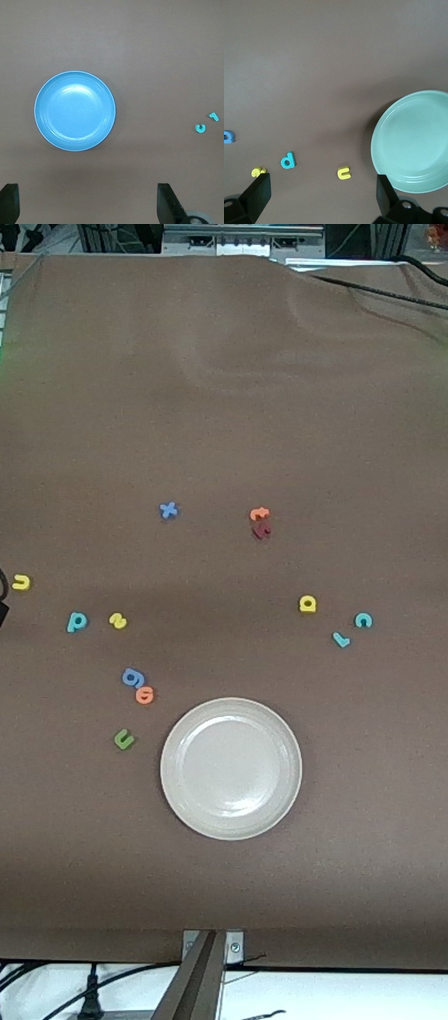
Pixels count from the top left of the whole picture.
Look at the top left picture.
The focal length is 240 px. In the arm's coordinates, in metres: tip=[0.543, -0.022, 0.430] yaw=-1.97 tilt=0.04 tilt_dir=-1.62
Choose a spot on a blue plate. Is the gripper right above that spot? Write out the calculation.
Blue plate: at (75, 110)
Spot straight below the gripper: (93, 111)
Error right in the picture: about -0.043 m
Error up in the picture: about 0.005 m
Picture right, in the arm's axes = (cos(yaw), sin(yaw)) = (cos(-1.97), sin(-1.97)) = (-0.389, -0.921)
Picture up, in the arm's axes = (-sin(yaw), cos(yaw)) = (0.921, -0.389)
Move = error right * picture right + error up * picture up = -0.043 * (-0.389, -0.921) + 0.005 * (0.921, -0.389) = (0.021, 0.038) m
New position = tip + move = (0.543, -0.022) + (0.021, 0.038) = (0.564, 0.016) m
Length of the move = sqrt(0.021^2 + 0.038^2) = 0.043 m
Lined up (within 0.02 m)? 0.043 >= 0.02, so no
